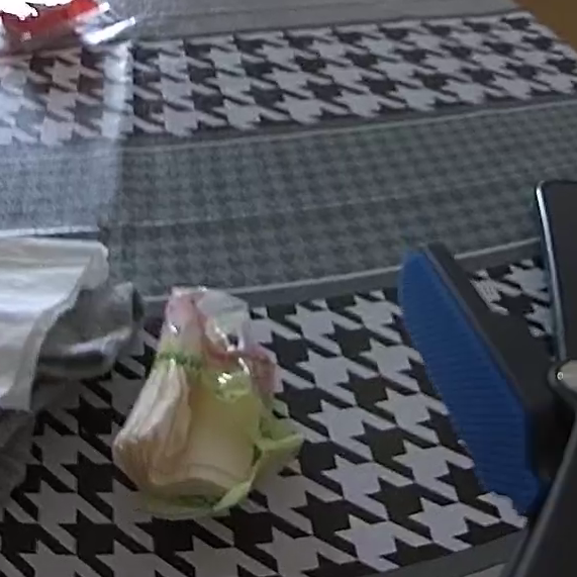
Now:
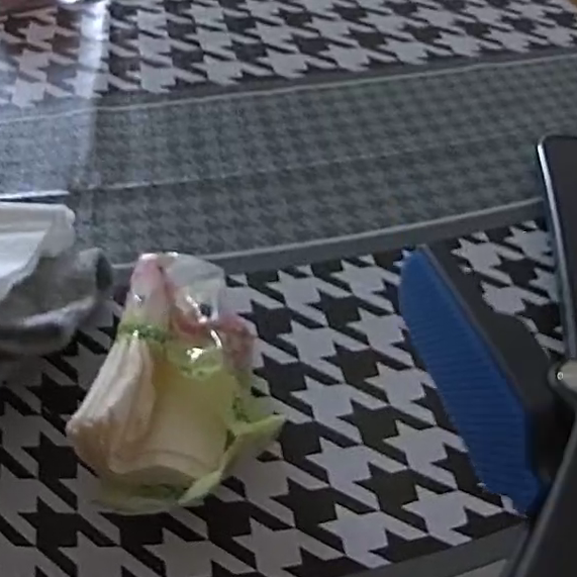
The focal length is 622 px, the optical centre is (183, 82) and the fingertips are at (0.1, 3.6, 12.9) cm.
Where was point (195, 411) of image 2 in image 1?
[225, 430]
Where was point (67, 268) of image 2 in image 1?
[105, 300]
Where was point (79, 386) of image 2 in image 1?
[114, 408]
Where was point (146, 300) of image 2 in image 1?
[181, 331]
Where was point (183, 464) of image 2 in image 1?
[215, 476]
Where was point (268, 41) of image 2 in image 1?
[284, 87]
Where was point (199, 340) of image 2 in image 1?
[228, 366]
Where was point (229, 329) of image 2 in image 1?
[254, 357]
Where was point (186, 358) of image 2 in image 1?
[217, 382]
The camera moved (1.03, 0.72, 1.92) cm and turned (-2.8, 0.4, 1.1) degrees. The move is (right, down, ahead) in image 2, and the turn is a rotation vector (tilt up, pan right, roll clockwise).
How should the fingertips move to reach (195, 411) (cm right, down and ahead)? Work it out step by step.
In image 1: (225, 430)
Lens distortion: too large to triangulate
Depth ≈ 14.7 cm
Right of the camera ≈ 0.3 cm
Down from the camera ≈ 8.7 cm
From the fingertips = (right, down, depth) - fingertips = (0.3, 8.7, 14.7) - (0.1, 3.6, 12.9) = (0.2, 5.1, 1.8) cm
Between the fingers? no
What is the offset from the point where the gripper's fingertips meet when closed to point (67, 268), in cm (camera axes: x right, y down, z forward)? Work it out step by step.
In image 1: (105, 300)
Lens distortion: small
With the camera's turn undone = (105, 300) rotated by (2.8, -0.4, -1.1) degrees = (106, 268)
Parallax in x = 106 - 67 = 39 px
Pixels from centre = 106 - 183 = -77 px
Depth = (focal length × move right - pixels from centre × move ahead) / parallax = (622 × 1.03 - (-77) × 1.92) / 39 = (640.66 - (-147.84)) / 39 = 788.5 / 39 = 20.2 cm
Right of the camera ≈ -4.0 cm
Down from the camera ≈ 6.3 cm
From the fingertips = (right, down, depth) - fingertips = (-4.0, 6.3, 20.2) - (0.1, 3.6, 12.9) = (-4.1, 2.7, 7.3) cm
Between the fingers? no
